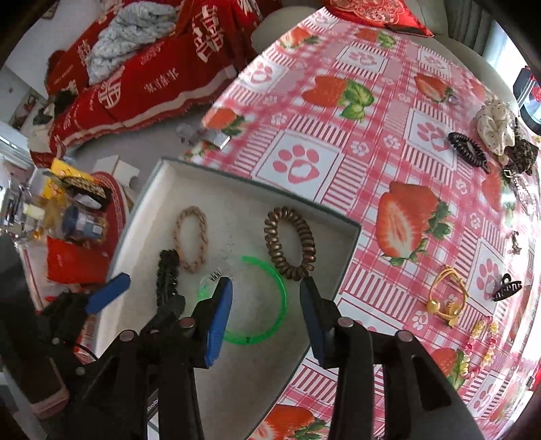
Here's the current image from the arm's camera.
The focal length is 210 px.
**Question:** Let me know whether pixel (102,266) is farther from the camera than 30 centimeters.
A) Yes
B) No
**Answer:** A

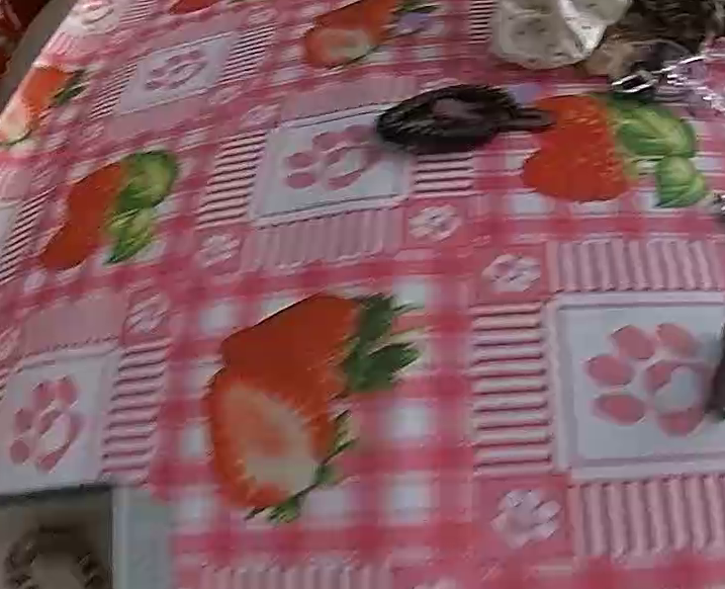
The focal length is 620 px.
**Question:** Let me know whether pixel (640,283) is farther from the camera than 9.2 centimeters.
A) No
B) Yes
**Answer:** B

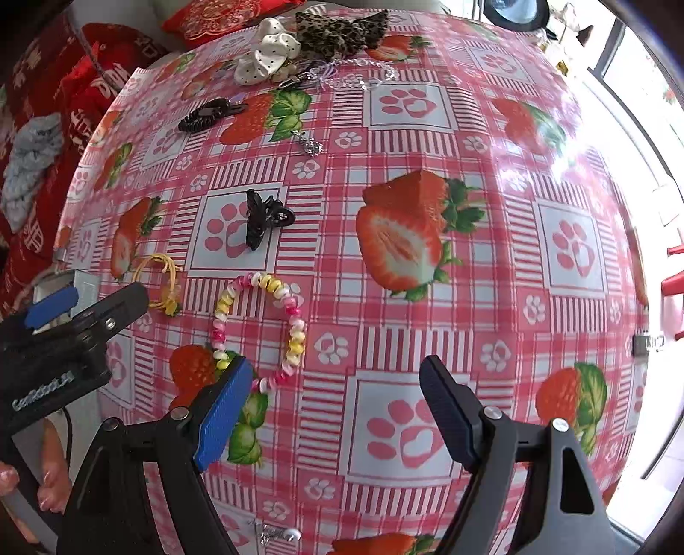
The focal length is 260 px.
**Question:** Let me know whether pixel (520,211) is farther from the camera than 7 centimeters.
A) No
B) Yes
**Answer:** B

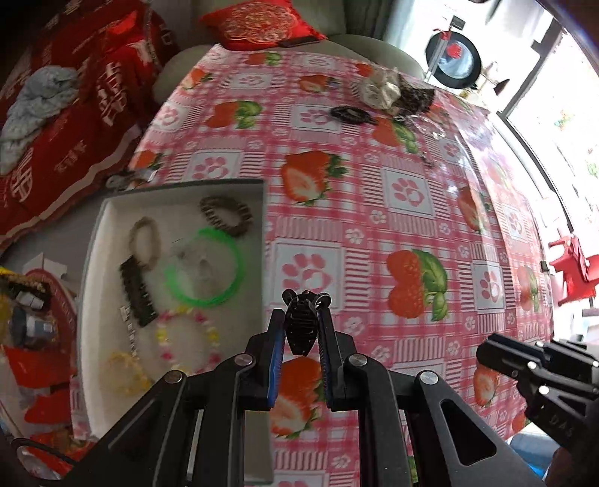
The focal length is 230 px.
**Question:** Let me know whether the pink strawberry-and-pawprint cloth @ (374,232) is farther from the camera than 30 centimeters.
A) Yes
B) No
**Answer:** B

